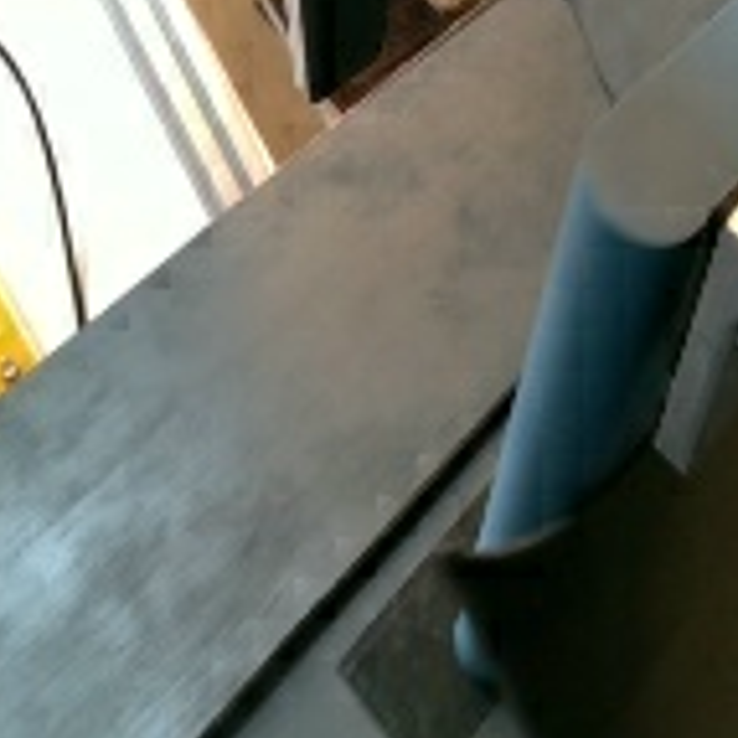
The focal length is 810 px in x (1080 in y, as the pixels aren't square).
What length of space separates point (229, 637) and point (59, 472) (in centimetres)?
11.9

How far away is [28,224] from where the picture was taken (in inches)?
21.65

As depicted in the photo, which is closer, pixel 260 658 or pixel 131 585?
pixel 260 658

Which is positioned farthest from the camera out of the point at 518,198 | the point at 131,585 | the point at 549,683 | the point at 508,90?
the point at 508,90

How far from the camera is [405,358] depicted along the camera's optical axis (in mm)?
434

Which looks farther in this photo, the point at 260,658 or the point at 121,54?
the point at 121,54

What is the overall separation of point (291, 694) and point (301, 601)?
35 mm

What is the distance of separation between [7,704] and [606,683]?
0.957 ft

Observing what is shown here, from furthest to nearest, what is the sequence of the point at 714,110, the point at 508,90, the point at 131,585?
the point at 508,90 → the point at 131,585 → the point at 714,110

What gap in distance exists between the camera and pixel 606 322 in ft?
0.397

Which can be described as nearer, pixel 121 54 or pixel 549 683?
pixel 549 683

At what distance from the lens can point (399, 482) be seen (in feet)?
1.296

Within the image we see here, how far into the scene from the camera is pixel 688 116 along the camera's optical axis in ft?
0.360

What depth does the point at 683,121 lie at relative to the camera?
11.0 cm

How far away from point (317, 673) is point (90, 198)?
332mm

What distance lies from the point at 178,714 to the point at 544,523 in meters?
0.237

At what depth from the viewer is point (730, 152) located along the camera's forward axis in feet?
0.347

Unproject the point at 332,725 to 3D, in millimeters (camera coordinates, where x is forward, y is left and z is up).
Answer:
(302, 13, -99)

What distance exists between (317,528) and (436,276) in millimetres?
139

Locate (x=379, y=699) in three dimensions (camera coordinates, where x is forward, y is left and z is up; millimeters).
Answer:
(233, -3, -71)

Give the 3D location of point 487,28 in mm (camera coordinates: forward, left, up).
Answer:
(580, -86, 185)

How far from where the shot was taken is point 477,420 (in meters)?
0.410

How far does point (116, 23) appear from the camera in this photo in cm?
56.9
